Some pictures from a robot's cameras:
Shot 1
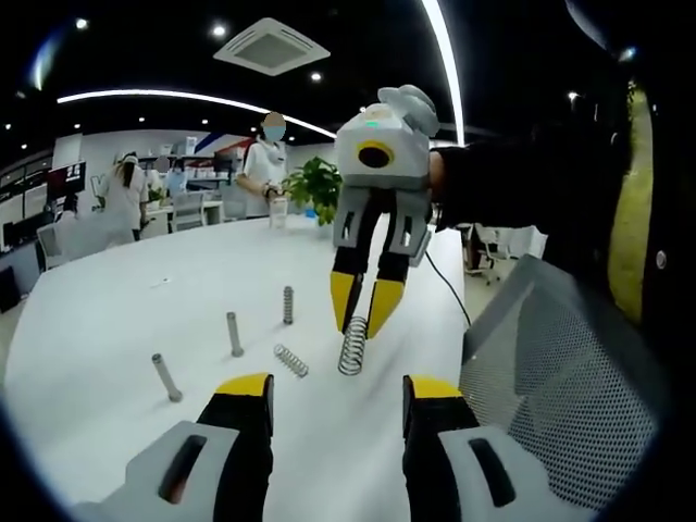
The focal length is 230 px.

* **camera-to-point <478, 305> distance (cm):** 202.9
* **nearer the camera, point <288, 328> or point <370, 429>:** point <370, 429>
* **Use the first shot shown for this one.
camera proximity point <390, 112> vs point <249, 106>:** point <390, 112>
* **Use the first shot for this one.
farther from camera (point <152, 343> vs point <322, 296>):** point <322, 296>
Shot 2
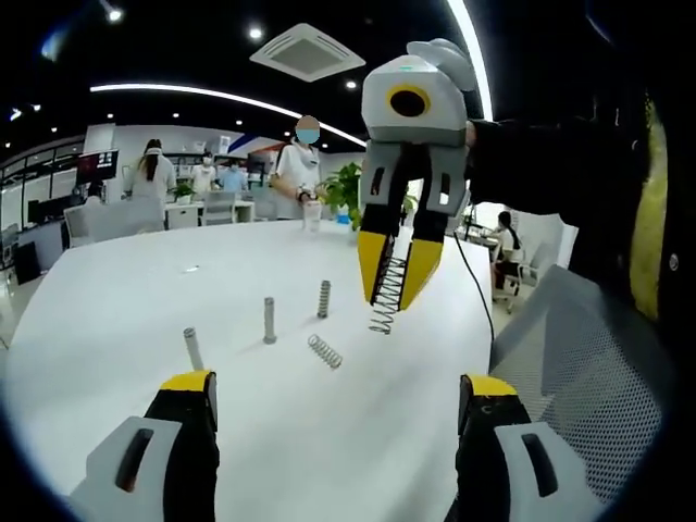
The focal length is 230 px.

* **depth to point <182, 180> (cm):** 377.9
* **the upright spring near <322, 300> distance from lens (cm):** 33.7
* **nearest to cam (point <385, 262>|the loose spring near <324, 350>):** point <385, 262>
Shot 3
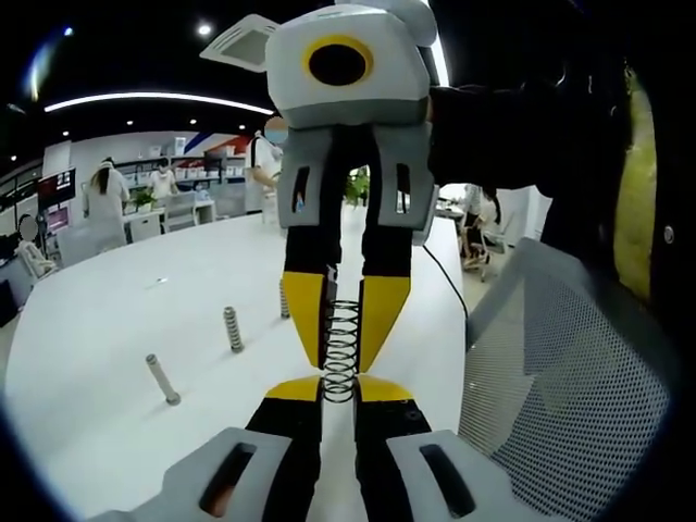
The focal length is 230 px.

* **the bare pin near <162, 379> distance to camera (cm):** 14.1
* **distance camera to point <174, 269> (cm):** 45.9
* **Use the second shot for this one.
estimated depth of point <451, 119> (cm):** 11.6
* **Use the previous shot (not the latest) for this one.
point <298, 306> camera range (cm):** 36.8
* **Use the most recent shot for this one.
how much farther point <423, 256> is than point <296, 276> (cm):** 55.0
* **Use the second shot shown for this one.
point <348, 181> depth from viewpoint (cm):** 86.5
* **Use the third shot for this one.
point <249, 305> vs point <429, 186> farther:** point <249, 305>
